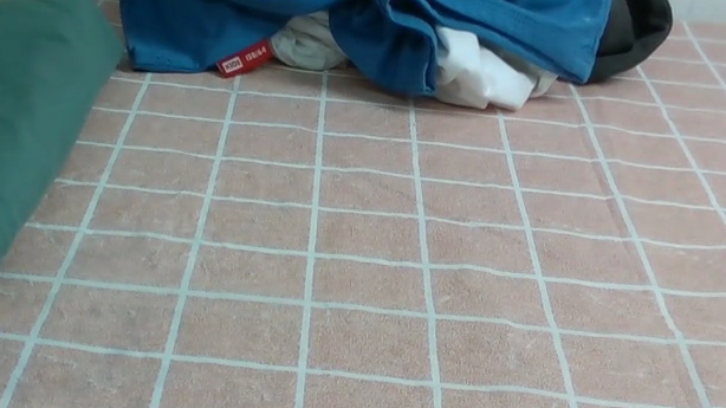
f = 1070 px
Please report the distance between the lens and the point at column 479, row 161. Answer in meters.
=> Approximately 0.532m.
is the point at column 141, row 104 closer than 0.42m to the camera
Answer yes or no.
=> no
